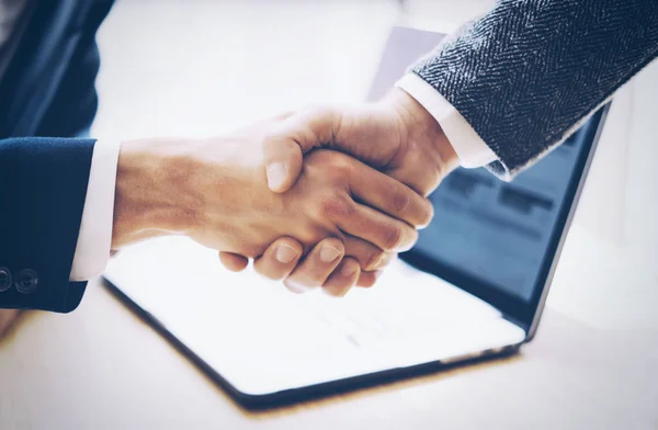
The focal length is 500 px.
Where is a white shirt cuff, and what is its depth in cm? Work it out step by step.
Location: (97, 214)
Edge pixels: (87, 280), (109, 140)
Span in the image = √((109 - 87)² + (280 - 140)²) = 142 px
Real span ≈ 8.5 cm
Depth = focal length · real span / span in the image = 500 · 8.5 / 142 = 29.9 cm
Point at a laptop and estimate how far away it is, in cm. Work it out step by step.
Location: (390, 317)
Edge pixels: (176, 343), (570, 216)
Span in the image = √((570 - 176)² + (343 - 216)²) = 414 px
Real span ≈ 28.5 cm
Depth = focal length · real span / span in the image = 500 · 28.5 / 414 = 34.4 cm
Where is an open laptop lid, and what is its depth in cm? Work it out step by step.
Location: (496, 211)
Edge pixels: (410, 29), (535, 329)
Span in the image = √((535 - 410)² + (329 - 29)²) = 325 px
Real span ≈ 24.5 cm
Depth = focal length · real span / span in the image = 500 · 24.5 / 325 = 37.7 cm
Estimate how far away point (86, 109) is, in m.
0.450
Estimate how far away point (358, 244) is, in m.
0.353
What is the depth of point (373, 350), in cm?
29.7
